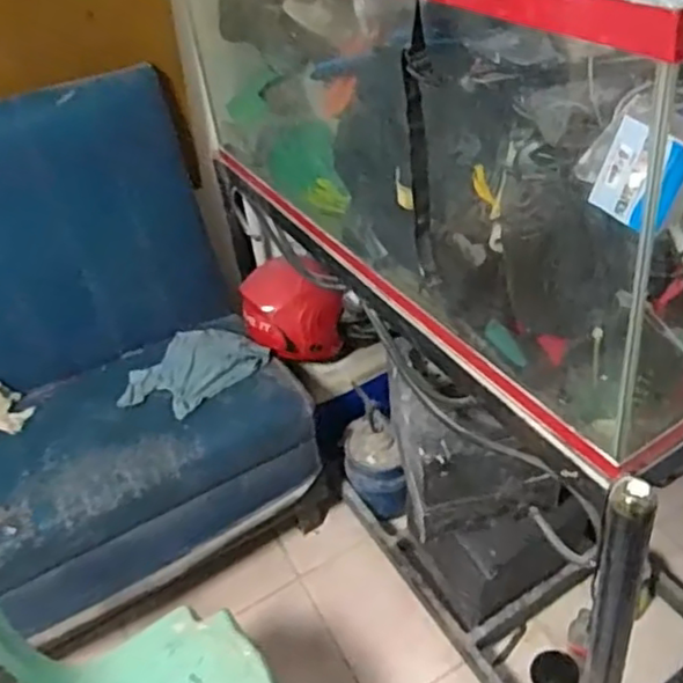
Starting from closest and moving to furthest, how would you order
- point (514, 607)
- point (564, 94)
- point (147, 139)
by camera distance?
point (564, 94) → point (514, 607) → point (147, 139)

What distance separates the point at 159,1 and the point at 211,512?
1193mm

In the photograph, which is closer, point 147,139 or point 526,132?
point 526,132

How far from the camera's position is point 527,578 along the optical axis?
154.0cm

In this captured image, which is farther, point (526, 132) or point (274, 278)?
point (274, 278)

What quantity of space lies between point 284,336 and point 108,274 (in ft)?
1.595

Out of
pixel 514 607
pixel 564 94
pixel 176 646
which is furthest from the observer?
pixel 514 607

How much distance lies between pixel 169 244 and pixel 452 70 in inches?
49.33

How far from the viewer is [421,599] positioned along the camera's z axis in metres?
1.637

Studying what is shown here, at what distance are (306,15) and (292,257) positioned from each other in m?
0.576

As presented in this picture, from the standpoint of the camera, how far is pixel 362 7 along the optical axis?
1056mm

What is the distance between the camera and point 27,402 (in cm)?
179.5

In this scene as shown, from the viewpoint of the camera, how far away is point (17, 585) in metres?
1.500

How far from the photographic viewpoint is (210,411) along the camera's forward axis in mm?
1677

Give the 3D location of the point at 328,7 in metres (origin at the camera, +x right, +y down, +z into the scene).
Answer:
(-0.020, -0.516, 1.077)

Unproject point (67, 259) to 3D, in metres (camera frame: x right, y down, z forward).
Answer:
(-0.670, -0.208, 1.848)

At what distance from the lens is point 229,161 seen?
1632mm

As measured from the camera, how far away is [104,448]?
1.672 metres

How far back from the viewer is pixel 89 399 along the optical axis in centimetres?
178.4

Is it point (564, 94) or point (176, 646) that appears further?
point (176, 646)

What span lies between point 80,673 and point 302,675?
0.520 m

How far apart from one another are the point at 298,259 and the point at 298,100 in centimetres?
41.0

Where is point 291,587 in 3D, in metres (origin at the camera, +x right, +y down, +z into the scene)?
(-0.118, 0.607, 1.863)
